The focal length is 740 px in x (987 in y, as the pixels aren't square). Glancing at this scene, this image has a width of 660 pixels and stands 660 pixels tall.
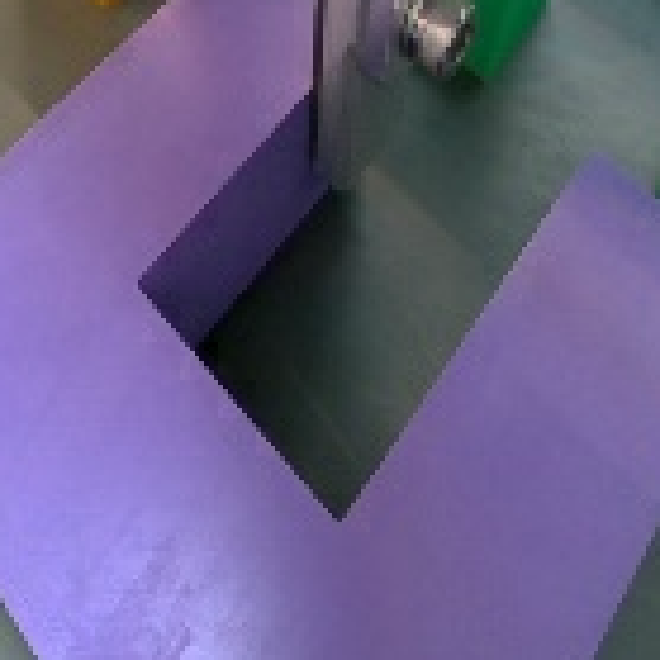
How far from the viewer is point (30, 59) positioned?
0.173m

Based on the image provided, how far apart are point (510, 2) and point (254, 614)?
0.117 metres

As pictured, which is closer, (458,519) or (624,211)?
(458,519)

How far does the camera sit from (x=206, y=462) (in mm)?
108

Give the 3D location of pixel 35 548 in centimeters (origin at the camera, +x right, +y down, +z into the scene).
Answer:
(-4.1, 2.3, 10.1)

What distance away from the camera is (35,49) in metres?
0.174

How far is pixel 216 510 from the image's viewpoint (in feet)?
0.346

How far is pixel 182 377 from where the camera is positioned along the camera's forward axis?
0.112m

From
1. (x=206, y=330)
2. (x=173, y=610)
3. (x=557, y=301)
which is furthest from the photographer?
(x=206, y=330)

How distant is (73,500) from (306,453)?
0.166 ft

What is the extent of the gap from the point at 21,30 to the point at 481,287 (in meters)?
0.122

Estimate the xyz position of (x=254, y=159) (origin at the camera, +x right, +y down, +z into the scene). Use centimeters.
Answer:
(-1.4, -2.3, 13.0)

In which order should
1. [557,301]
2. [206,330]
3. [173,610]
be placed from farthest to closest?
[206,330]
[557,301]
[173,610]

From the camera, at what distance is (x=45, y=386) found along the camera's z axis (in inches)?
4.33

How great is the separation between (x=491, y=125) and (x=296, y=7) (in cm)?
5.8

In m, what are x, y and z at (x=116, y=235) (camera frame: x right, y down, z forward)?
(-0.036, -0.012, 0.120)

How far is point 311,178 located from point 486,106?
5.1 cm

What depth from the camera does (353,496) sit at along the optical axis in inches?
5.58

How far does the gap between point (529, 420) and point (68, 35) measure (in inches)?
5.16

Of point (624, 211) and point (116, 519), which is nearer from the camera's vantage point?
point (116, 519)

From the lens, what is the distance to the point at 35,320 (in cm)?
11.4

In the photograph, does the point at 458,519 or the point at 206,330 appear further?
the point at 206,330

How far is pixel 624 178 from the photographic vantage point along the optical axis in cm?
13.2
